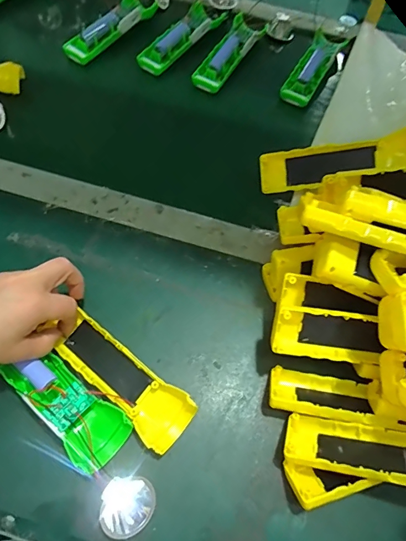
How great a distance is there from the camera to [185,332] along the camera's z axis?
15.54 inches

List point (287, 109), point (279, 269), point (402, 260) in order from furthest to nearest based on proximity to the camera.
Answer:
point (287, 109) → point (279, 269) → point (402, 260)

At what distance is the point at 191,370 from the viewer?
0.377m

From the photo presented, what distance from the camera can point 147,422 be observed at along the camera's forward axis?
0.342 metres

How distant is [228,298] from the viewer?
0.415 meters

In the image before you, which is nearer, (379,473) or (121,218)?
(379,473)

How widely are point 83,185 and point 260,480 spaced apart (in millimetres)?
363

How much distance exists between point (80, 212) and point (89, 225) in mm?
22

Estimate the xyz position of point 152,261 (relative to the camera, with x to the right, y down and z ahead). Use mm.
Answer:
(-54, -9, 431)

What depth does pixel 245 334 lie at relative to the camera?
395 millimetres

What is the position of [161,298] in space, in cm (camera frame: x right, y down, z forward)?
(-4.3, 2.9, 41.2)

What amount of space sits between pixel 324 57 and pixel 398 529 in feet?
1.885

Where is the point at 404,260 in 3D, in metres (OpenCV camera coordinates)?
(0.167, -0.009, 0.331)

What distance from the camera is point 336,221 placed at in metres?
0.298

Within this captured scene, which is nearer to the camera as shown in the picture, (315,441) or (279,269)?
(315,441)

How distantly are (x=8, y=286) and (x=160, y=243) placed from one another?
0.173 m

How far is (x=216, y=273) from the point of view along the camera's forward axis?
0.429 meters

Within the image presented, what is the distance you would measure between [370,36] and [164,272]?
31.0 centimetres

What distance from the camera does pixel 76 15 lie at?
2.463 feet

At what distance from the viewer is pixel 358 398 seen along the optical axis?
0.364 m

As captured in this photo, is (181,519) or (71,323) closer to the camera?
(181,519)

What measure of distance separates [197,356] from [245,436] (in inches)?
3.29

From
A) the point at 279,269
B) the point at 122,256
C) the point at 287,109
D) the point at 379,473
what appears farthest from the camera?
the point at 287,109
